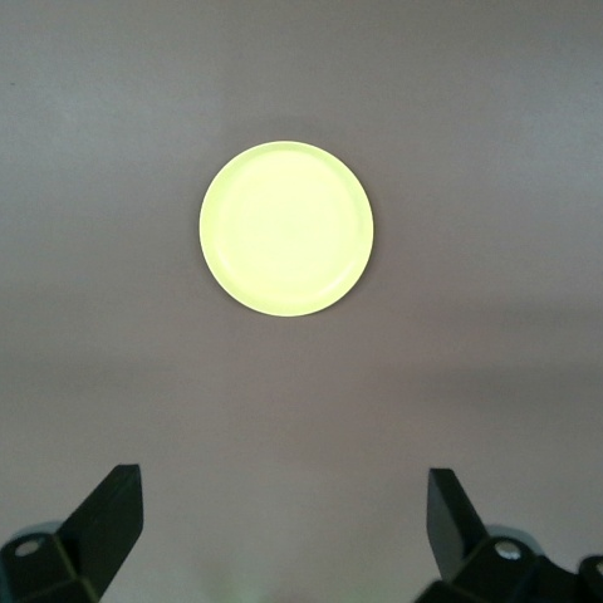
> I'd like to know the vertical offset, gripper frame, from my fingers' line to the yellow plate @ (287, 229). Answer in m. Positive means up.
+0.097
> Give the horizontal offset in the image from the fingertips to the yellow plate @ (287, 229). Answer in m. Count right as positive.
-0.024
> How deep is the yellow plate @ (287, 229) relative to the fingertips, in the gripper's pointing direction? Answer in m.
0.373
